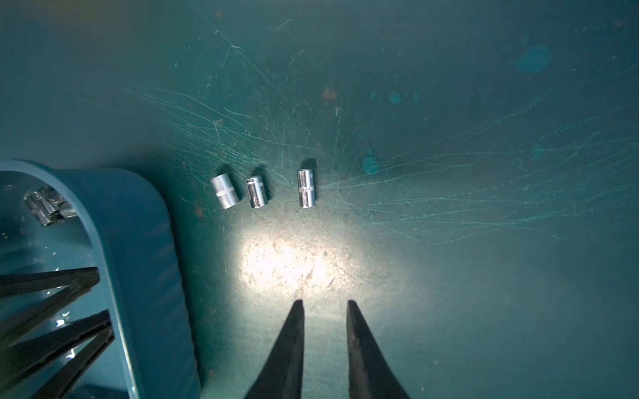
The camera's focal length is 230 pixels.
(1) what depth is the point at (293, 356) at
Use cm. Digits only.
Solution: 7.3
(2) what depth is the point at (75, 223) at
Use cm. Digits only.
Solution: 19.4
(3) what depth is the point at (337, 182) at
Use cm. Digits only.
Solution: 16.5
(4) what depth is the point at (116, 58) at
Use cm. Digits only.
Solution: 16.7
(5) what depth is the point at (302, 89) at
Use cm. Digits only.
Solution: 15.6
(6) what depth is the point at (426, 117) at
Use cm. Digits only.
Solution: 15.1
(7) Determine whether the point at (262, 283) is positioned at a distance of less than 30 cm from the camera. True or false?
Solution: True
